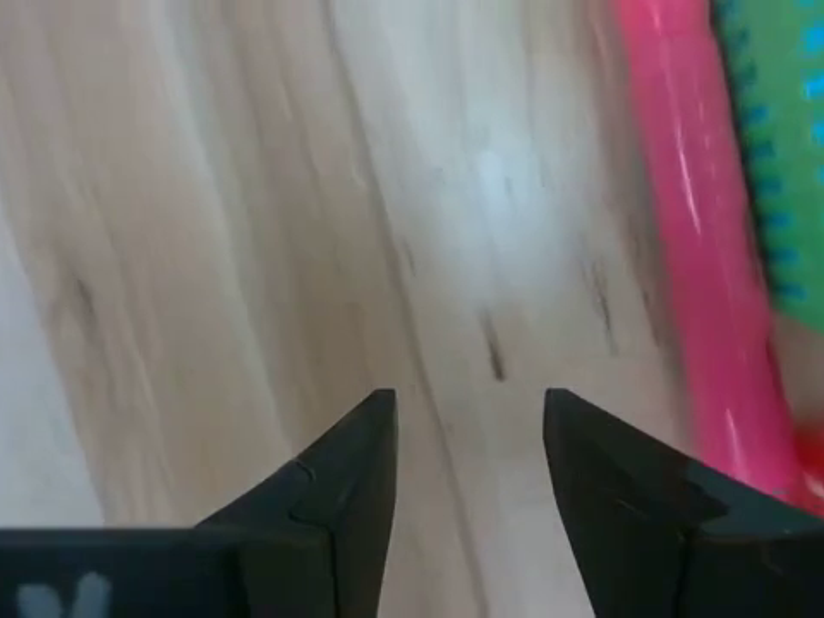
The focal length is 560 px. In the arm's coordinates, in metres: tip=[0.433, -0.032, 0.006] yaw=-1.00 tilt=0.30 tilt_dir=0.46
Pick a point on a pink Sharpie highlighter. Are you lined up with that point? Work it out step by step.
Pink Sharpie highlighter: at (677, 69)
Spot straight below the gripper: (462, 390)
Error right in the picture: about 0.039 m
Error up in the picture: about 0.064 m
Picture right, in the arm's axes = (cos(yaw), sin(yaw)) = (cos(-1.00), sin(-1.00)) = (0.540, -0.841)
Picture up, in the arm's axes = (-sin(yaw), cos(yaw)) = (0.841, 0.540)
Move = error right * picture right + error up * picture up = 0.039 * (0.540, -0.841) + 0.064 * (0.841, 0.540) = (0.075, 0.002) m
Goal = tip + move = (0.433, -0.032) + (0.075, 0.002) = (0.508, -0.030) m
Length of the move = sqrt(0.075^2 + 0.002^2) = 0.075 m
Lined up (within 0.02 m)? 0.075 >= 0.02, so no
